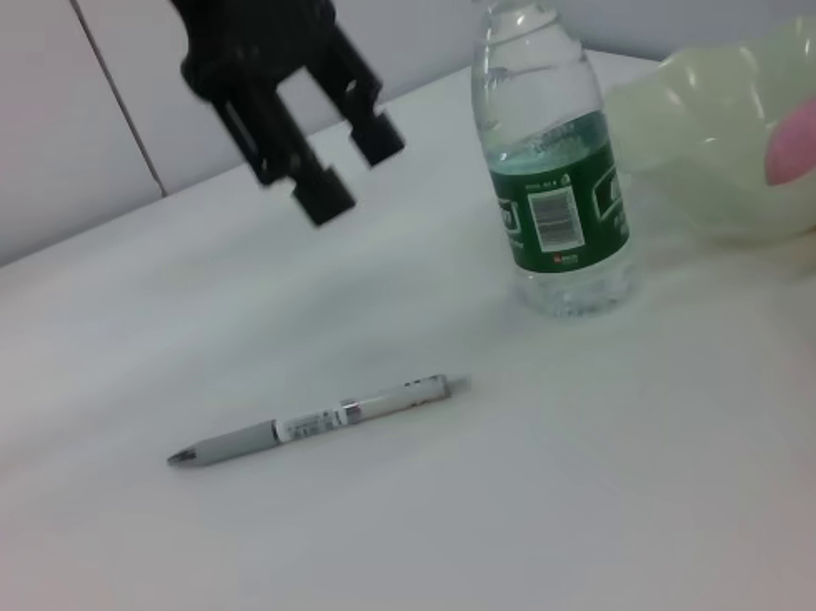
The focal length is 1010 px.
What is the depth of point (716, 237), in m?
0.535
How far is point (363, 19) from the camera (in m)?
0.918
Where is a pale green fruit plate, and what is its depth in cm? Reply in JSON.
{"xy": [693, 124], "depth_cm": 62.1}
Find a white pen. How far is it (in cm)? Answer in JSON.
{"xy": [272, 433], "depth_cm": 47.4}
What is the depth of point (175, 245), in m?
0.765
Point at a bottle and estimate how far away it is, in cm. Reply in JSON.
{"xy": [538, 100], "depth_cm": 45.3}
